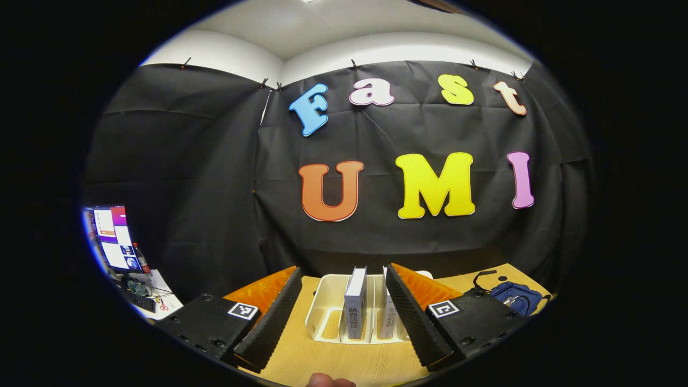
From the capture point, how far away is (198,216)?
561mm

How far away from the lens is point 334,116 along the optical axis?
740 mm

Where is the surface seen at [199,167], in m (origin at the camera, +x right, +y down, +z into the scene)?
(-0.682, -0.152, 0.578)

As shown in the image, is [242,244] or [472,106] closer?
[472,106]

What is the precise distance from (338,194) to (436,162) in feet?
1.40

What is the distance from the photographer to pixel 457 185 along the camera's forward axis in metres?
0.56

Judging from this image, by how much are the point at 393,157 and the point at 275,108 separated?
78.4cm

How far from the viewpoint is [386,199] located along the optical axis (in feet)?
2.14

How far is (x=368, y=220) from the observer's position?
67.1 cm

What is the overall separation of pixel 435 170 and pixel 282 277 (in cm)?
65.4

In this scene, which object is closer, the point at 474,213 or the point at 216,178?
the point at 474,213

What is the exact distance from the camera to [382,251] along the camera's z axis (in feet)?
2.13

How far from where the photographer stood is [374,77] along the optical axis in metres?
0.68

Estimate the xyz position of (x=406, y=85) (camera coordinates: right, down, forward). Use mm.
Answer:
(309, -617, 628)

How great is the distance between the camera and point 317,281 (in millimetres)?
698

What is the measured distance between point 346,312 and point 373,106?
85.6cm

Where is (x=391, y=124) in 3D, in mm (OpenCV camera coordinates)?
(202, -345, 650)

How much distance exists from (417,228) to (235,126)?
106.1 cm

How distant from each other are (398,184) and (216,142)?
2.923 ft

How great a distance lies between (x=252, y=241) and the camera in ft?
2.51
